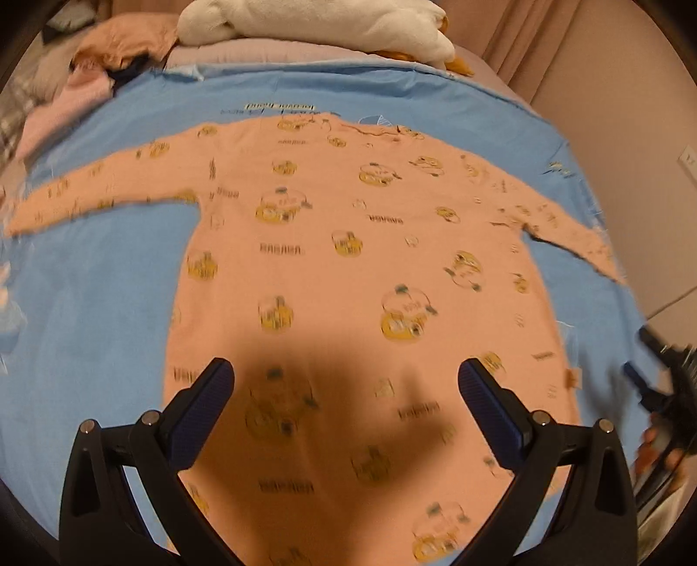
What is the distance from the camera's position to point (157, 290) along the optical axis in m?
0.16

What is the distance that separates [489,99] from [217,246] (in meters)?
0.57

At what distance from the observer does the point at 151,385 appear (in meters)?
0.13

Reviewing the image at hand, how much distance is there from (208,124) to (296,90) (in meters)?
0.17

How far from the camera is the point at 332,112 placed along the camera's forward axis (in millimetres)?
328

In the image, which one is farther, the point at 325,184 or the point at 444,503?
the point at 325,184

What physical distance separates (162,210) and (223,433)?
19.3 centimetres

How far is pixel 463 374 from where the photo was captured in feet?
0.33

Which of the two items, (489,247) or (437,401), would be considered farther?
(489,247)

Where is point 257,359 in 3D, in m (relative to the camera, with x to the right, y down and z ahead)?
(-0.056, 0.044, 0.152)

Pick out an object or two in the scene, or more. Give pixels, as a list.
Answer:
- wall [631,108]
- blue bedsheet [95,304]
- white plush blanket [314,21]

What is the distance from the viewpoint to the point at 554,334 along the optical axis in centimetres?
21.1

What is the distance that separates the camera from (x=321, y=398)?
14.8cm

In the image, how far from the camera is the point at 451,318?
196 millimetres

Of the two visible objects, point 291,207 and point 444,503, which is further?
point 291,207

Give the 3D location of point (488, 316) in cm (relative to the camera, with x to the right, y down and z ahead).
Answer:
(11.6, 2.5, 20.4)

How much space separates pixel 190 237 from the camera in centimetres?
18.6

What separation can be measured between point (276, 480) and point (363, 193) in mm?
240
